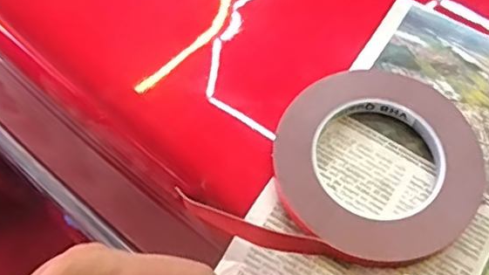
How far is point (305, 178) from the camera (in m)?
0.348
